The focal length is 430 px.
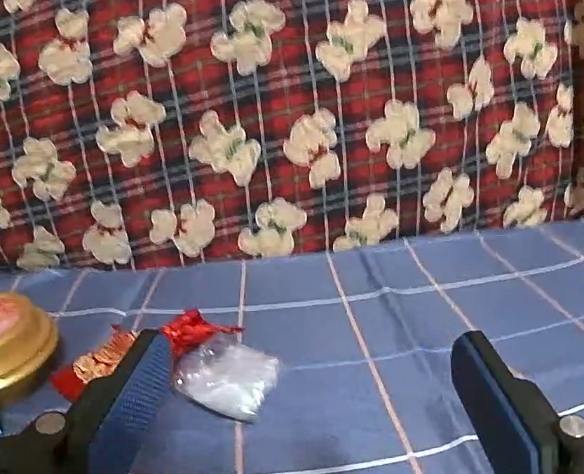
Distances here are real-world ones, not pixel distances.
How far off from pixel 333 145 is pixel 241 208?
11.8 centimetres

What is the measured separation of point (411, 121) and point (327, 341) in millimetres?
257

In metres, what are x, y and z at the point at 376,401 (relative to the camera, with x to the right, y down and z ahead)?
(0.051, 0.101, 0.247)

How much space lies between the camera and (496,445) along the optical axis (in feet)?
0.261

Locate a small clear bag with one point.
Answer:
[228,379]

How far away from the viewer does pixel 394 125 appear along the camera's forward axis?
0.440 meters

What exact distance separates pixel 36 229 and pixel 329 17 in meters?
0.393

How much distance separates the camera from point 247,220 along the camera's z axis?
46.5 cm

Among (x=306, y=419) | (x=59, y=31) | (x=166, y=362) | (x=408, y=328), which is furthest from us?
(x=59, y=31)

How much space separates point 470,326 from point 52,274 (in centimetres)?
43.5

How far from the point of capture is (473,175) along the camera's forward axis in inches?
18.39

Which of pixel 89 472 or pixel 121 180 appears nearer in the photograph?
pixel 89 472

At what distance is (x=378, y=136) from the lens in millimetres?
444

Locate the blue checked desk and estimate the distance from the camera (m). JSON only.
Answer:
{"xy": [515, 311], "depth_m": 0.322}

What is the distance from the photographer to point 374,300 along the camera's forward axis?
0.367 metres

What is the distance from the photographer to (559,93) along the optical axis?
44.1cm

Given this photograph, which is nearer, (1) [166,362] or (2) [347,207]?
(1) [166,362]

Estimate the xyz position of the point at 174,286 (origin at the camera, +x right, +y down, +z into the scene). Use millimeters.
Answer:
(-116, 49, 414)

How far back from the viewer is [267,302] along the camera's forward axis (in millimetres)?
379
